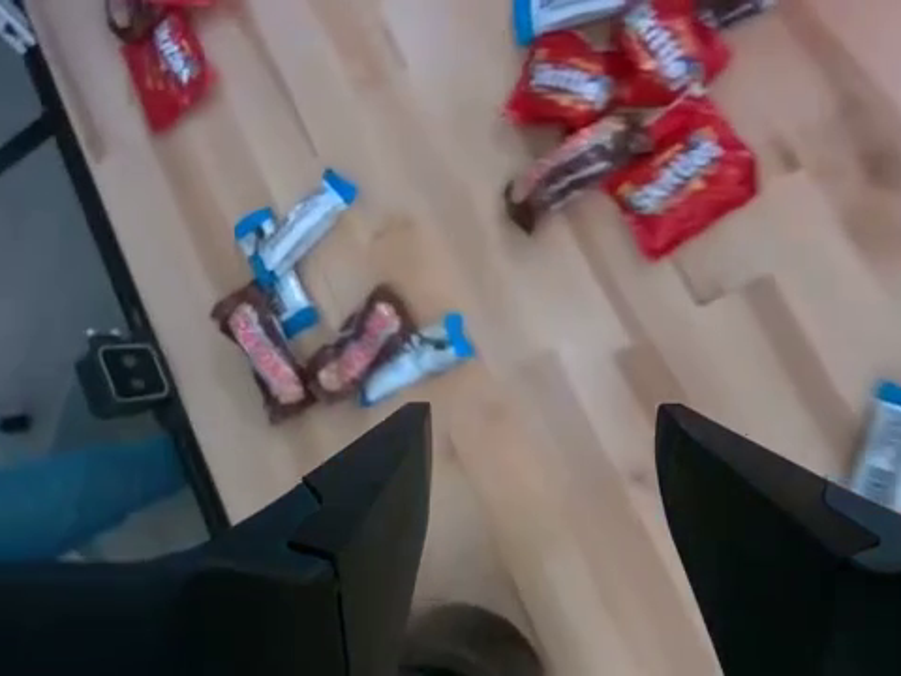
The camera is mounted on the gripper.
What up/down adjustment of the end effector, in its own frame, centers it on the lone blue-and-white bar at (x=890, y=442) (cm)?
10.8 centimetres down
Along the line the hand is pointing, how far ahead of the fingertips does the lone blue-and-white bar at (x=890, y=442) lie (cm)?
18.1 centimetres
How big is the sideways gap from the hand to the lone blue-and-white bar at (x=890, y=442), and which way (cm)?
19.2 centimetres right
